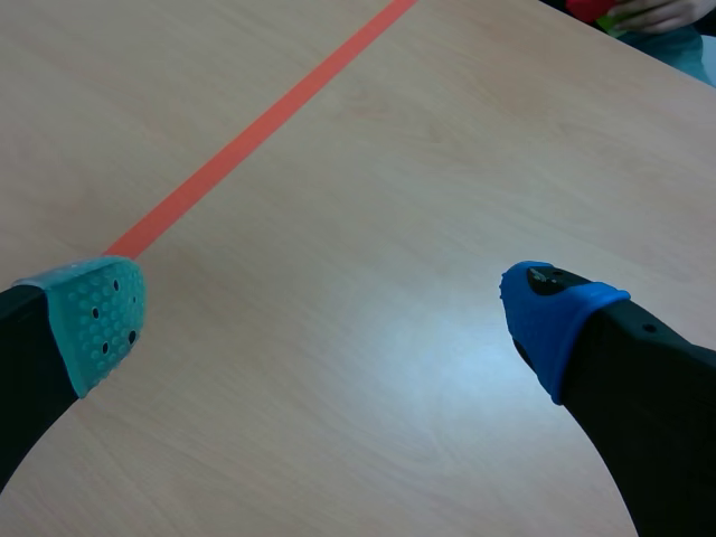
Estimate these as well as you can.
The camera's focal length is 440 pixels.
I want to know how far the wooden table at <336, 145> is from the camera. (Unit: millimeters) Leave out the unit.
382
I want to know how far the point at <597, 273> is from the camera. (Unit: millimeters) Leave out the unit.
363
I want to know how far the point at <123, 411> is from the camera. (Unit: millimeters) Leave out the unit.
265
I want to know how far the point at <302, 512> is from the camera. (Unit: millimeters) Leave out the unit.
256
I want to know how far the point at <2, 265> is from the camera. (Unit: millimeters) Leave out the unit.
292
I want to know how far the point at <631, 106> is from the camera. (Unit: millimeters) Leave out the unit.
464
